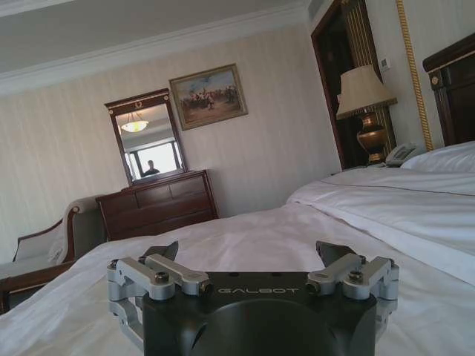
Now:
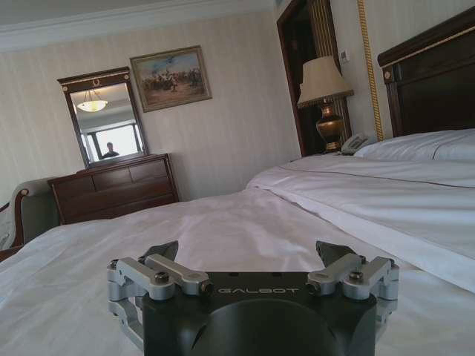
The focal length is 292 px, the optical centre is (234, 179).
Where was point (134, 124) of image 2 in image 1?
[173, 141]
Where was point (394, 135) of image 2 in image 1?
[446, 144]
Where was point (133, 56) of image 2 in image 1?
[172, 78]
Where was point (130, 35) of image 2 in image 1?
[169, 59]
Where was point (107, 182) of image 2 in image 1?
[149, 199]
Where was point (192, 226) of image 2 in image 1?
[235, 244]
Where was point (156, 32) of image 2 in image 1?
[193, 54]
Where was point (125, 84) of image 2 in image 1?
[164, 104]
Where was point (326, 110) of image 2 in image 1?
[368, 121]
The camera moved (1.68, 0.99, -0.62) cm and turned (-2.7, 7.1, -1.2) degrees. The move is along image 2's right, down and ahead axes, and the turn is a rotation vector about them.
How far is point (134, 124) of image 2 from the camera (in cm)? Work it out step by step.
In image 1: (173, 141)
Lens distortion: small
Without the rotation = (173, 141) rotated by (2.7, -7.1, 1.2) degrees = (134, 124)
Disparity in x = 134 - 134 = 0 px, too small to triangulate
Depth ≈ 319.4 cm
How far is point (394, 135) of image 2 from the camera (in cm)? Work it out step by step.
In image 1: (446, 144)
Lens distortion: small
Without the rotation = (446, 144) rotated by (2.7, -7.1, 1.2) degrees = (397, 137)
Disparity in x = 397 - 394 = 3 px, too small to triangulate
Depth ≈ 180.9 cm
